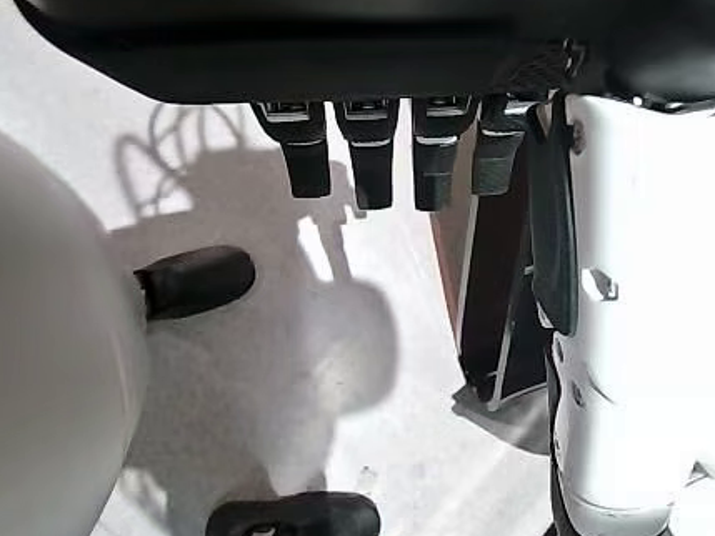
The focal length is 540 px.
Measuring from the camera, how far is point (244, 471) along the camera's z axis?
590 millimetres

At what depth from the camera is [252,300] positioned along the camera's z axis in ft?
1.933

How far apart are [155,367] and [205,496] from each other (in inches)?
5.66

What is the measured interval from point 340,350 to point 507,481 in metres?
0.263

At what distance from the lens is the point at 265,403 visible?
23.42 inches

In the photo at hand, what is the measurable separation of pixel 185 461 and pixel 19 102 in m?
0.390

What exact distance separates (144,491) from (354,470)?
0.213 metres

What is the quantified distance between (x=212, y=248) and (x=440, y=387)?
0.301 metres

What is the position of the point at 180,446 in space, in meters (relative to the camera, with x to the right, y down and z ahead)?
(-0.178, 0.182, 0.577)

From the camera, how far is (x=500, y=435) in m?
0.649

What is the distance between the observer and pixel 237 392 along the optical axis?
58.9cm

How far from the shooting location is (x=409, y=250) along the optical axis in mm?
627

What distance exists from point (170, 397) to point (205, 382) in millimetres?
36

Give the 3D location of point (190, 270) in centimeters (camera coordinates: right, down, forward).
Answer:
(-15.7, 0.2, 53.0)

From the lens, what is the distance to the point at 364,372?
0.617 metres

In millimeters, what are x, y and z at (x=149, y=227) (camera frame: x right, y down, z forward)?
(-210, -42, 567)

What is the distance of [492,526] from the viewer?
649 millimetres

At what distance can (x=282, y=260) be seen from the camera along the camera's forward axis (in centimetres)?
59.5
